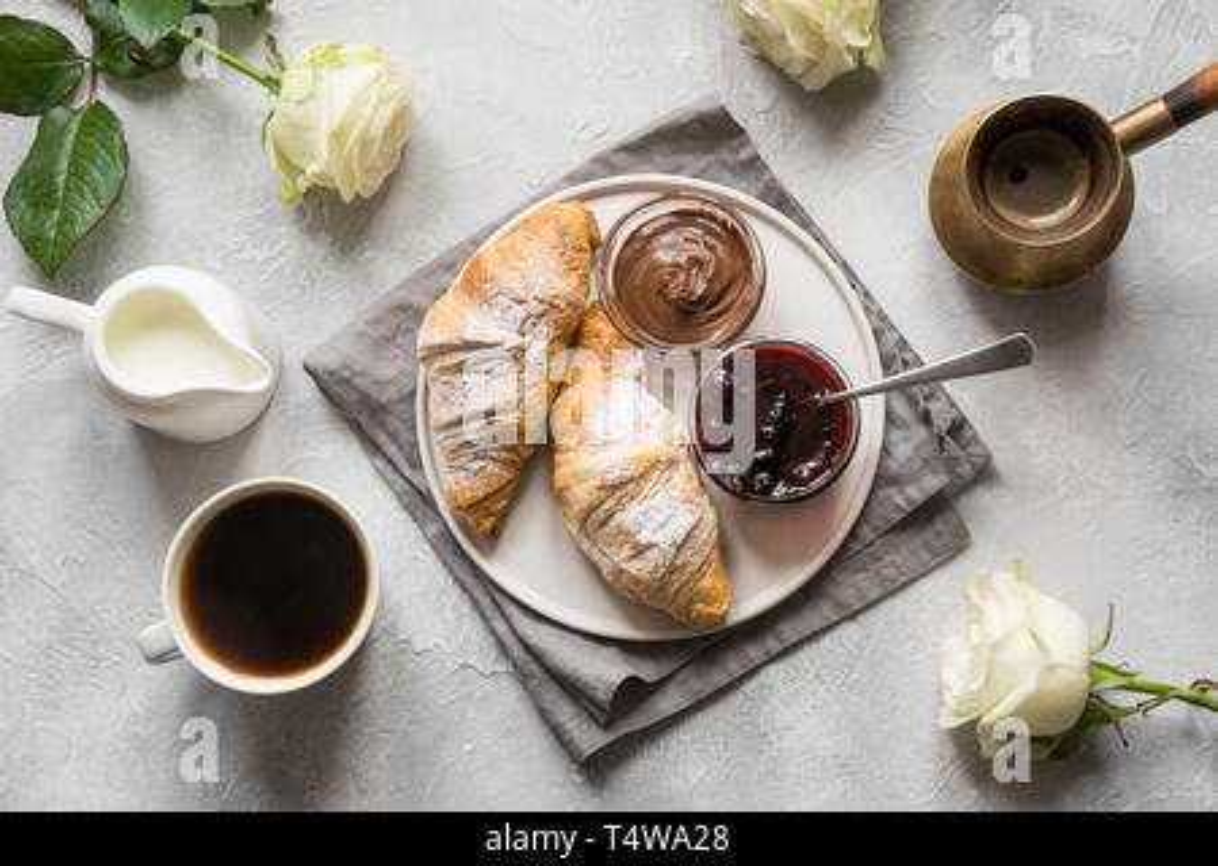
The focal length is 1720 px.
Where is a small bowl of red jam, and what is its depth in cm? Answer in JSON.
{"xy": [772, 423], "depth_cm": 75.9}
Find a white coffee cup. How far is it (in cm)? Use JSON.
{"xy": [174, 607], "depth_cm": 74.6}
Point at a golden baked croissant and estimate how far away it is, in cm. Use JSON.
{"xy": [504, 355], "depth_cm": 76.0}
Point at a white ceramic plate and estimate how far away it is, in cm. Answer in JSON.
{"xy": [742, 526], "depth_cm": 78.6}
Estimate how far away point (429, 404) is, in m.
0.789
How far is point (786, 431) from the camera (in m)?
0.760
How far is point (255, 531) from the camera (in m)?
0.763
